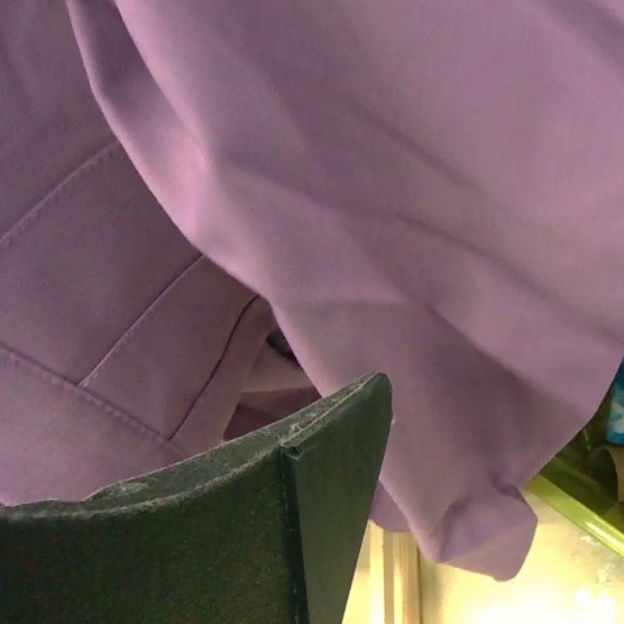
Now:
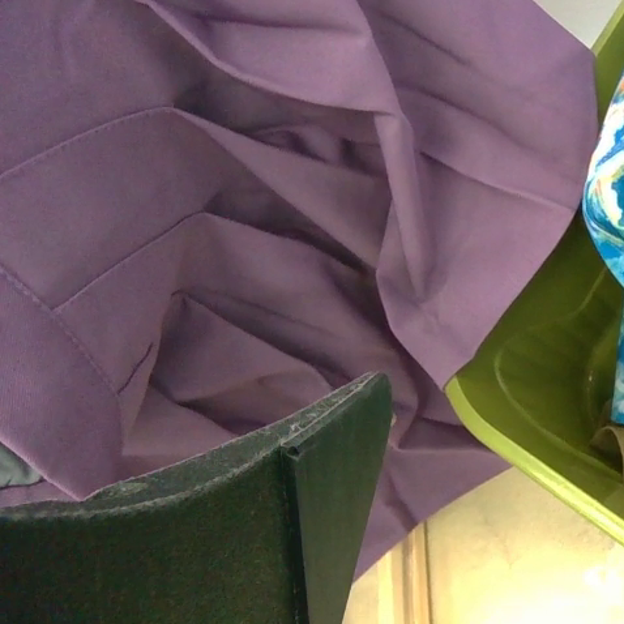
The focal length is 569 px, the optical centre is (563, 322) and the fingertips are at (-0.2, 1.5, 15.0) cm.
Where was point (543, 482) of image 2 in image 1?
[544, 496]
